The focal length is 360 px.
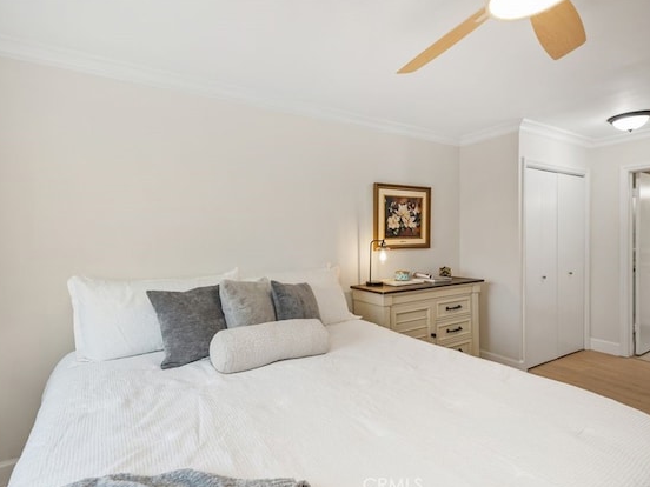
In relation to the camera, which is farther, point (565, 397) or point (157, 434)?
point (565, 397)

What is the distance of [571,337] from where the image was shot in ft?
13.1

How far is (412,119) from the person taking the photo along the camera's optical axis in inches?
131

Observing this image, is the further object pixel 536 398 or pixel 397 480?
pixel 536 398

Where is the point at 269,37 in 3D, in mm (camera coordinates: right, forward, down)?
(-298, 1933, -1101)

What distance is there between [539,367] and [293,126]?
3303mm

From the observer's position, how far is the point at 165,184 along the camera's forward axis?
2364mm

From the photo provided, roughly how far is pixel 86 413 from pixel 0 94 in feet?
5.86

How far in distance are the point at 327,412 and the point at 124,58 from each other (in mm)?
2245

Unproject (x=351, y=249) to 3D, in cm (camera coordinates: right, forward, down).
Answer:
(23, 322, 6)

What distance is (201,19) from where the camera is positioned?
1.78 metres

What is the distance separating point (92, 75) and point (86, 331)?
4.88 ft

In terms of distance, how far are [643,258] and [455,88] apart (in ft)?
10.1

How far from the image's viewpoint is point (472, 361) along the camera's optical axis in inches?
70.2

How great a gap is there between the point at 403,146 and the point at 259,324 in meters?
2.41

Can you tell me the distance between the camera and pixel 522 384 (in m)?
1.50

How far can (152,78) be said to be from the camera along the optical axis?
2.30 m

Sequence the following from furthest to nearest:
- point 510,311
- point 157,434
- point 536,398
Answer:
1. point 510,311
2. point 536,398
3. point 157,434

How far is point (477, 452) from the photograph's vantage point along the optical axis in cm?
104

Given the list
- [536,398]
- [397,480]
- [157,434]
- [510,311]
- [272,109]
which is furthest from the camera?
[510,311]

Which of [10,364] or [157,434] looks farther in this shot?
[10,364]

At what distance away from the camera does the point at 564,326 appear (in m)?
3.90

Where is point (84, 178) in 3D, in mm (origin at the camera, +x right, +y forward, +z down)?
(-1419, 2126, -385)
